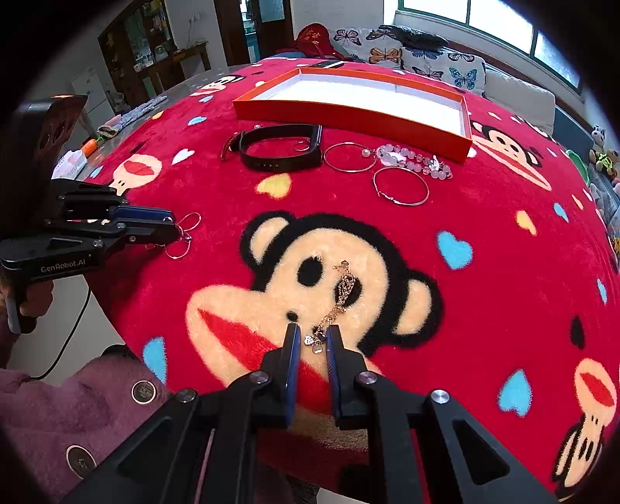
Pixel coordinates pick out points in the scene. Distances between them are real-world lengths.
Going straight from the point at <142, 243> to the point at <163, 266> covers 25 millimeters.
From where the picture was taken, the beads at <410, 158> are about 199 millimeters away.
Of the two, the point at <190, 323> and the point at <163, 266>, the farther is the point at <163, 266>.
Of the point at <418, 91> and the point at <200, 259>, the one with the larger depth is the point at <418, 91>.
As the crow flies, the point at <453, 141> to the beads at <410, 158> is 51 millimeters.
